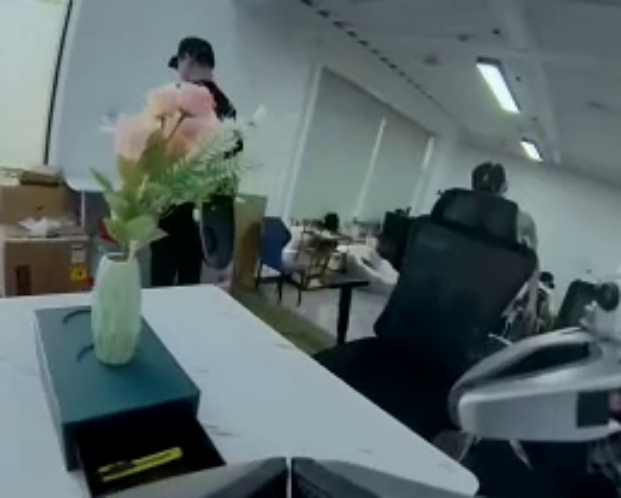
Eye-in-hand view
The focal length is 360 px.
What's the distance between the drawer at pixel x=133, y=453 and pixel x=405, y=292? Round it. Answer in a sentence. Between the drawer at pixel x=133, y=453 and pixel x=405, y=292, the distance is 1.3 m.
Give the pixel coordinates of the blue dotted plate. No blue dotted plate in view, so I can't say.
